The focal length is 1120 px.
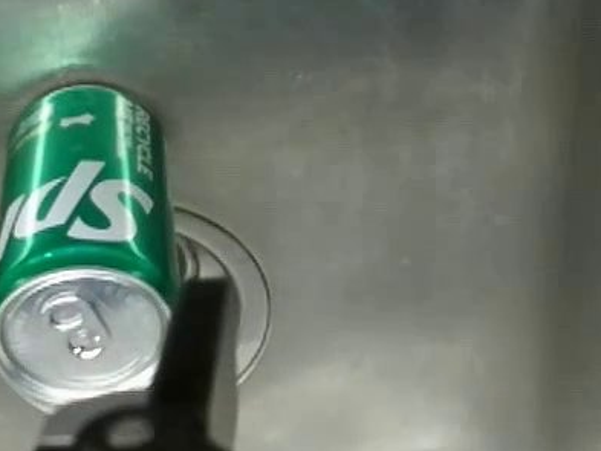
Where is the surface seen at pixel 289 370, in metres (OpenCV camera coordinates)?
(-0.005, 0.063, 0.485)

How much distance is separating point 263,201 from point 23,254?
5.04 inches

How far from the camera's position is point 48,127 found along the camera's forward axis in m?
0.373

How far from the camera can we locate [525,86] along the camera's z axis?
405 millimetres

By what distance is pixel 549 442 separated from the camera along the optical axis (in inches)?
18.79

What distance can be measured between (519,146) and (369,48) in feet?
0.233

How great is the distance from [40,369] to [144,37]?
0.121 m

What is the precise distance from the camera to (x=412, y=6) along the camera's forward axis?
391 mm

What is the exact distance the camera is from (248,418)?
1.626 ft

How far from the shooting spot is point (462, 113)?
0.416 m

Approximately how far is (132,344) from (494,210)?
6.73 inches

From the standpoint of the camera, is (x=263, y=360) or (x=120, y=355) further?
(x=263, y=360)

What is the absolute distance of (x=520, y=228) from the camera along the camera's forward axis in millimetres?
444

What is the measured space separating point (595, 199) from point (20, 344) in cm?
19.8

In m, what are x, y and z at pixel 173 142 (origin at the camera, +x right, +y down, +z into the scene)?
(-0.047, -0.031, 0.413)

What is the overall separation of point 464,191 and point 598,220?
0.206ft

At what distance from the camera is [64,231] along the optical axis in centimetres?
32.5

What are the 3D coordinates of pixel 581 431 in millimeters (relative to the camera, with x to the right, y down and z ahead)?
(112, 82, 443)

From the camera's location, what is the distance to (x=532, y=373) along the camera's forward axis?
474mm
